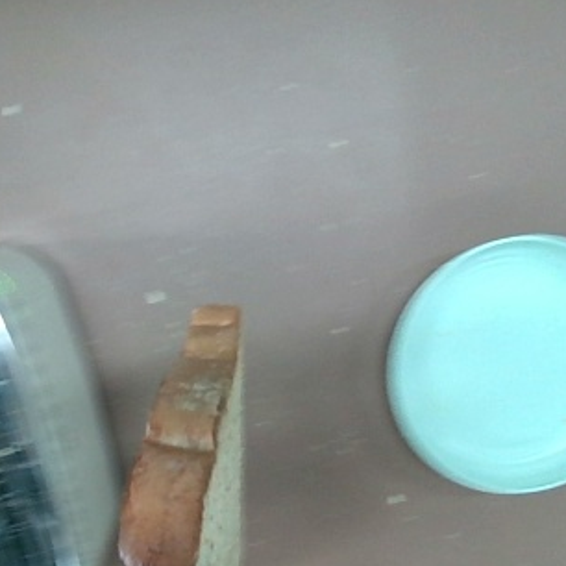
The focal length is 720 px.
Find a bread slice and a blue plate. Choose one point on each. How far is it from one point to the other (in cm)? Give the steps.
Bread slice: at (184, 507), depth ≈ 15.4 cm
Blue plate: at (524, 359), depth ≈ 55.3 cm
Gap in the image plane ≈ 25.1 cm
Depth gap = 55.3 − 15.4 = 39.9 cm
Distance = √(gap in the image plane² + depth gap²) = √(25.1² + 39.9²) = 47.1 cm
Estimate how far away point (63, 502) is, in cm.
39.7
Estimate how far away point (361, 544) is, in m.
0.584
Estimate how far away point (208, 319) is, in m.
0.211
